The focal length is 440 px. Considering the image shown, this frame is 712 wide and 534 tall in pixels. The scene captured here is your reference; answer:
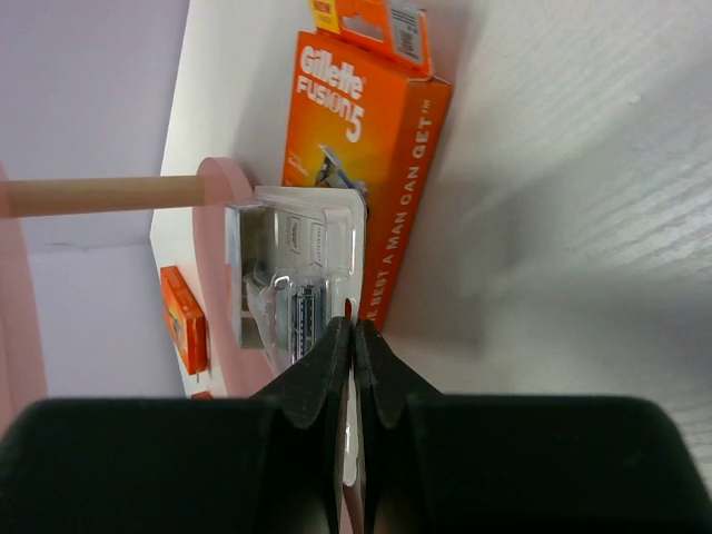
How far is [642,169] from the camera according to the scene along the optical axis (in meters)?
0.123

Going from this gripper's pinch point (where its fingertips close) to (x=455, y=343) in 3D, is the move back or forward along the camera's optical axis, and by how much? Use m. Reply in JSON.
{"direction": "forward", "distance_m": 0.047}

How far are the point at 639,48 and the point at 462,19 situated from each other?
0.072 metres

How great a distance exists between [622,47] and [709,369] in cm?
9.2

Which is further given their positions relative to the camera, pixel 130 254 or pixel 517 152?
pixel 130 254

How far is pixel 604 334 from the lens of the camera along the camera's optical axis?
139mm

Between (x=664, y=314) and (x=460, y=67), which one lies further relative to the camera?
(x=460, y=67)

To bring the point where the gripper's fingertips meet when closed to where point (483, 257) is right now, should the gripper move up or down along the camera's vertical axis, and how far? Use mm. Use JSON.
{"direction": "up", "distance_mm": 22}

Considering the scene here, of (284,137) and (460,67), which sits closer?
(460,67)

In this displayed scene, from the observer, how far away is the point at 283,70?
0.306 meters

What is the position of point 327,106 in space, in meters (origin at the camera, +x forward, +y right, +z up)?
(0.219, -0.013, 0.080)

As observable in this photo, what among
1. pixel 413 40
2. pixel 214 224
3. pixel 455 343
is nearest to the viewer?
pixel 413 40

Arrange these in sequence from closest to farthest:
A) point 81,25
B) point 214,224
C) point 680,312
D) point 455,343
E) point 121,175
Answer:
point 680,312
point 455,343
point 214,224
point 81,25
point 121,175

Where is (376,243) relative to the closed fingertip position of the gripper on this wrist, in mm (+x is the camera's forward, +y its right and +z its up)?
(52, 13, 29)

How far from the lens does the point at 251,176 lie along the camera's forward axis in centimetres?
38.3

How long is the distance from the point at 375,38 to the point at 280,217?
0.294ft

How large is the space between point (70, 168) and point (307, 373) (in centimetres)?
73.1

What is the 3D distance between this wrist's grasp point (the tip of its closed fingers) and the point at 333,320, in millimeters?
11

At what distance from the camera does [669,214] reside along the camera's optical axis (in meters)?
0.119

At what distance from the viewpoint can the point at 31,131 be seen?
1.881 feet

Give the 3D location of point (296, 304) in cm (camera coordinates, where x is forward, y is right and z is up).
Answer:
(18.2, -2.4, -1.6)

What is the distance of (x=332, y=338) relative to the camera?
0.119 meters

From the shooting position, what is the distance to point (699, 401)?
0.390 ft

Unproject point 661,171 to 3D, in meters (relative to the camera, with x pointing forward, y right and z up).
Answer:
(0.119, 0.085, 0.026)

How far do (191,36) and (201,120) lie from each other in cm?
9.3

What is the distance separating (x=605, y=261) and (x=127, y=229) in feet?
3.041

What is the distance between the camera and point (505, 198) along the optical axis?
6.46 inches
